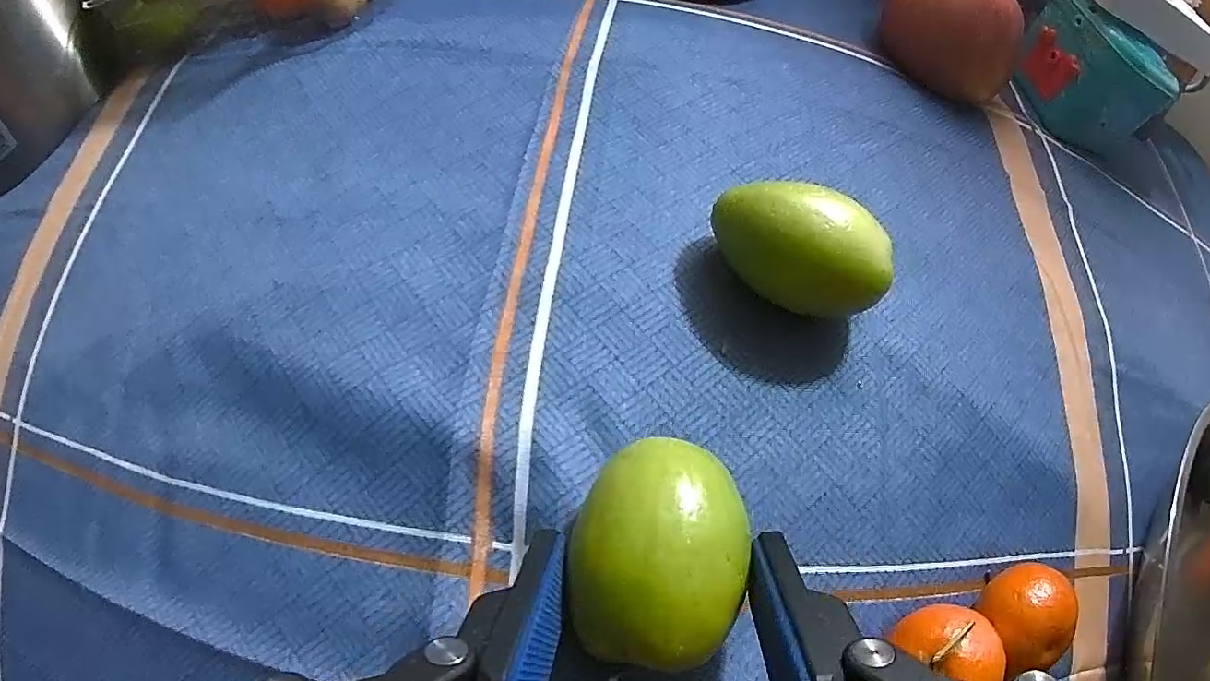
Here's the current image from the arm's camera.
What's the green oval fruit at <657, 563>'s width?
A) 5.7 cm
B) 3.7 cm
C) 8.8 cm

B

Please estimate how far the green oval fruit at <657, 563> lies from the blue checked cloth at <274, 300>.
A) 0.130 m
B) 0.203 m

A

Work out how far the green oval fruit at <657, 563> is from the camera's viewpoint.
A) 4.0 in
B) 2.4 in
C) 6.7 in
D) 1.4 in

A

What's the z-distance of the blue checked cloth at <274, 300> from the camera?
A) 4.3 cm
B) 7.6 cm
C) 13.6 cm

C

